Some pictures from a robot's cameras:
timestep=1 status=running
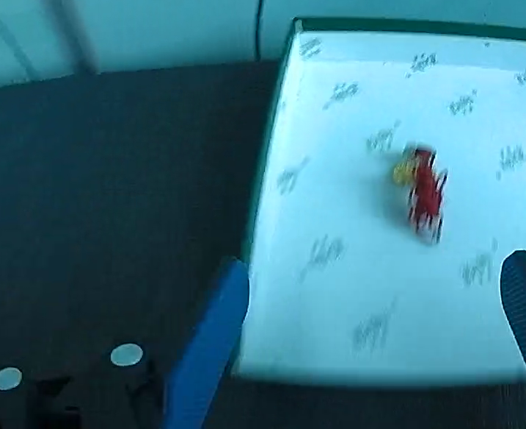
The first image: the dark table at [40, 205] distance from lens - 26 cm
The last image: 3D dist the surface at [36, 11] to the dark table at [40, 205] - 17 cm
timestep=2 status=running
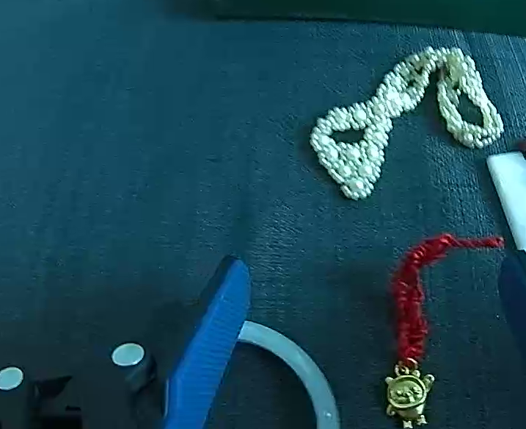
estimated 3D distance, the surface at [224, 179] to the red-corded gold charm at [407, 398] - 10 cm
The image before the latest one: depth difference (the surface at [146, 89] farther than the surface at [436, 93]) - 4 cm
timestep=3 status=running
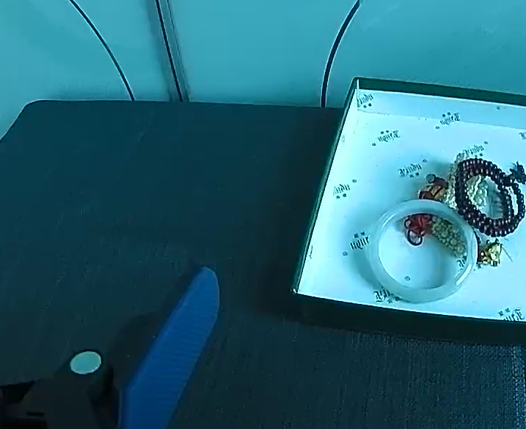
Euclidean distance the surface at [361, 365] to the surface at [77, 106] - 39 cm
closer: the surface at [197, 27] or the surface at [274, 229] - the surface at [274, 229]
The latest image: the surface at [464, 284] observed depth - 25 cm
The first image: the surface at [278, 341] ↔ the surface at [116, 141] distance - 16 cm
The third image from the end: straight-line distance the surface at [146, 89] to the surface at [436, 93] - 19 cm
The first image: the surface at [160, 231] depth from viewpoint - 23 cm
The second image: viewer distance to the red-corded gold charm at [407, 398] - 13 cm
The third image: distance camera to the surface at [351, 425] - 22 cm
